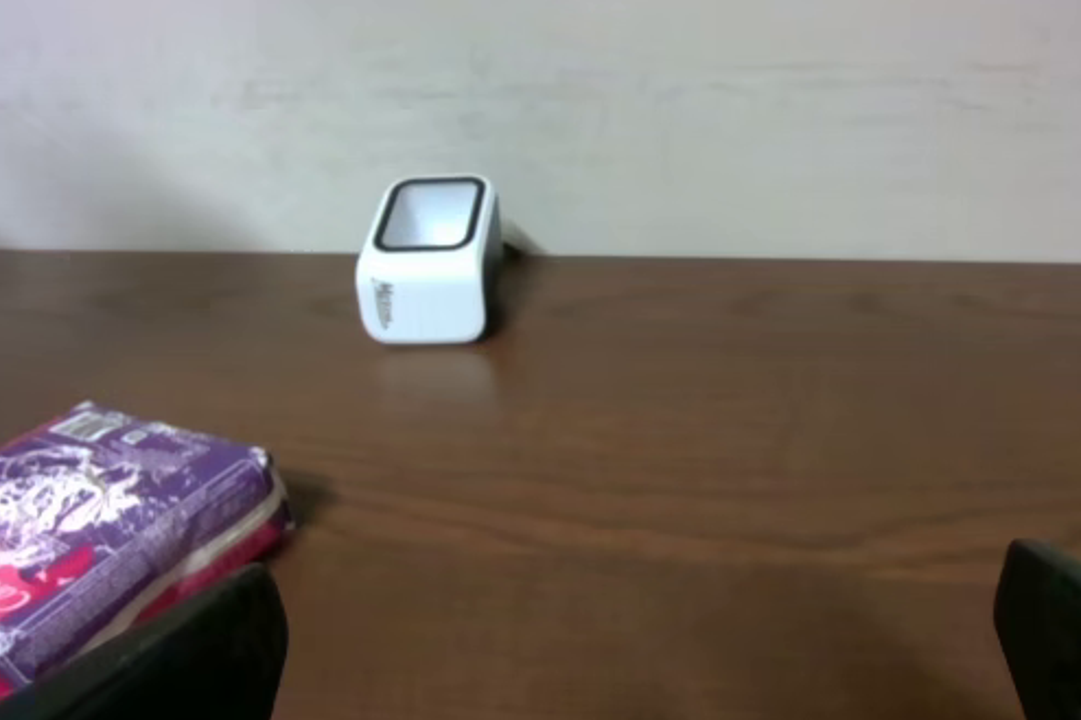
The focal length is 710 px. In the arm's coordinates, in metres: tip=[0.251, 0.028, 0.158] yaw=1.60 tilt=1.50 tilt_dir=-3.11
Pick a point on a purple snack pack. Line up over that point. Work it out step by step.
Purple snack pack: pixel (112, 513)
Going straight down, the gripper lands: below the image
Gap right in the image: about -0.208 m
Gap up in the image: about 0.147 m
Image right, in the arm's axes = (cos(yaw), sin(yaw)) = (cos(1.60), sin(1.60)) = (-0.029, 1.000)
Image up, in the arm's axes = (-sin(yaw), cos(yaw)) = (-1.000, -0.029)
Move = gap right * image right + gap up * image up = -0.208 * (-0.029, 1.000) + 0.147 * (-1.000, -0.029) = (-0.141, -0.212) m
Goal = tip + move = (0.251, 0.028) + (-0.141, -0.212) = (0.110, -0.184) m
Distance to move = sqrt((-0.141)^2 + (-0.212)^2) = 0.255 m
Lined up already (within 0.02 m)? 0.255 >= 0.02, so no
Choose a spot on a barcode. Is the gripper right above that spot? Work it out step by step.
Barcode: pixel (84, 427)
Going straight down, the gripper lands: below the image
Gap right in the image: about -0.261 m
Gap up in the image: about 0.208 m
Image right, in the arm's axes = (cos(yaw), sin(yaw)) = (cos(1.60), sin(1.60)) = (-0.029, 1.000)
Image up, in the arm's axes = (-sin(yaw), cos(yaw)) = (-1.000, -0.029)
Move = gap right * image right + gap up * image up = -0.261 * (-0.029, 1.000) + 0.208 * (-1.000, -0.029) = (-0.200, -0.267) m
Goal = tip + move = (0.251, 0.028) + (-0.200, -0.267) = (0.051, -0.239) m
Distance to move = sqrt((-0.200)^2 + (-0.267)^2) = 0.334 m
Lined up (within 0.02 m)? 0.334 >= 0.02, so no
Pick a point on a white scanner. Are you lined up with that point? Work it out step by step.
White scanner: pixel (434, 246)
Going straight down, the gripper lands: below the image
Gap right in the image: about -0.135 m
Gap up in the image: about 0.391 m
Image right, in the arm's axes = (cos(yaw), sin(yaw)) = (cos(1.60), sin(1.60)) = (-0.029, 1.000)
Image up, in the arm's axes = (-sin(yaw), cos(yaw)) = (-1.000, -0.029)
Move = gap right * image right + gap up * image up = -0.135 * (-0.029, 1.000) + 0.391 * (-1.000, -0.029) = (-0.387, -0.146) m
Goal = tip + move = (0.251, 0.028) + (-0.387, -0.146) = (-0.136, -0.118) m
Distance to move = sqrt((-0.387)^2 + (-0.146)^2) = 0.414 m
Lined up (within 0.02 m)? 0.414 >= 0.02, so no
